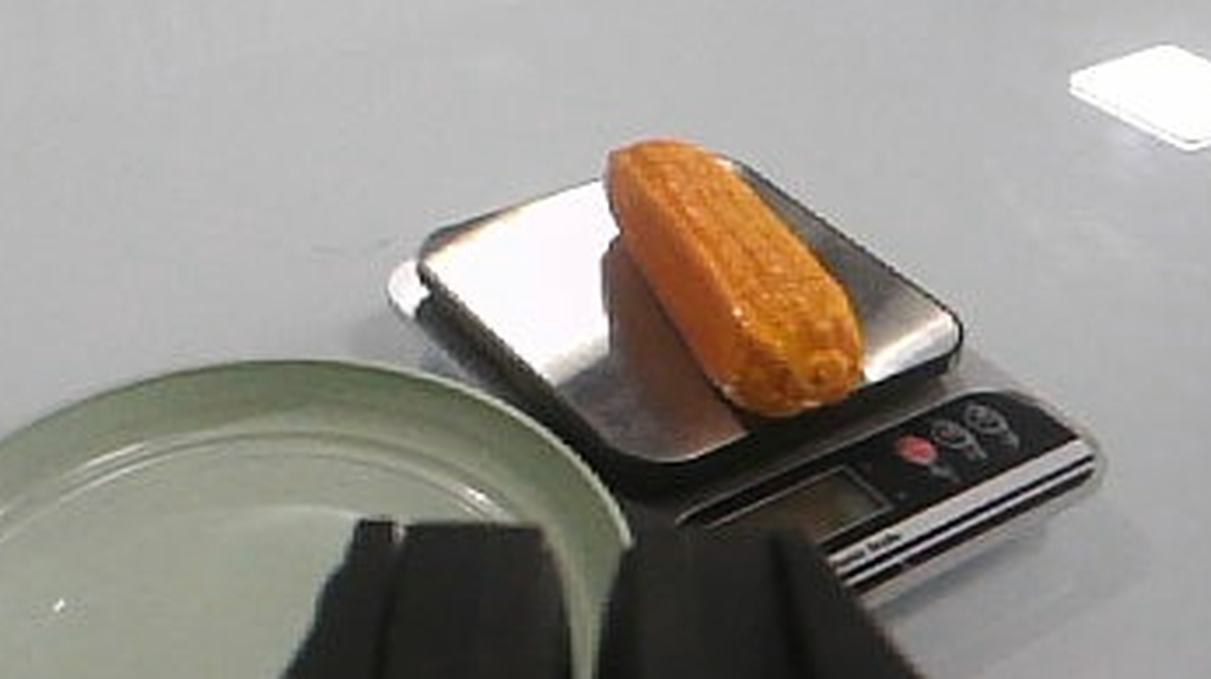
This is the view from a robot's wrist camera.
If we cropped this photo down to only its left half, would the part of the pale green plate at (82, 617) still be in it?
yes
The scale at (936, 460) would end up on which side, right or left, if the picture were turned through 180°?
left
